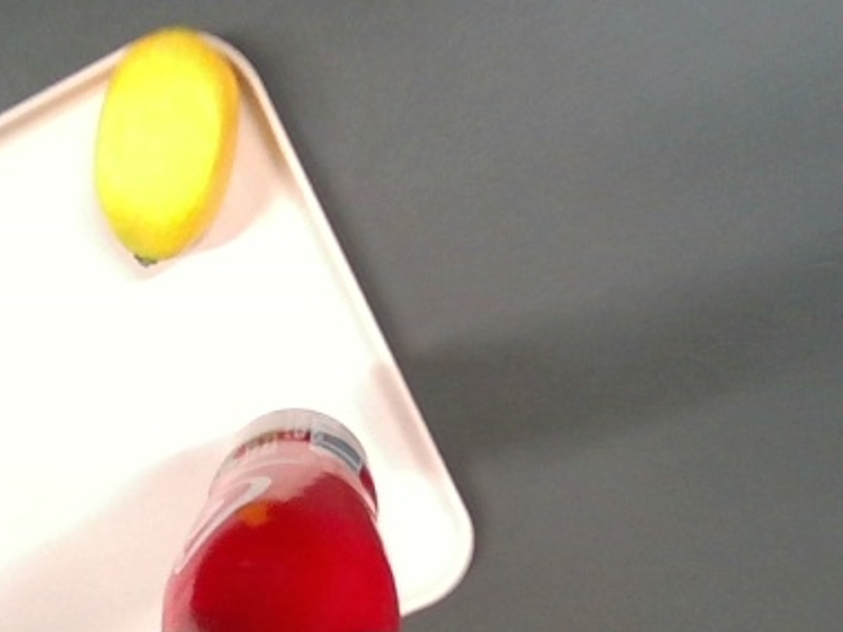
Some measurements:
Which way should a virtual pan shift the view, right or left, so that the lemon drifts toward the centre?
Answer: Left
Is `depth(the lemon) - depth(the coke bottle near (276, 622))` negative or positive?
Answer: Positive
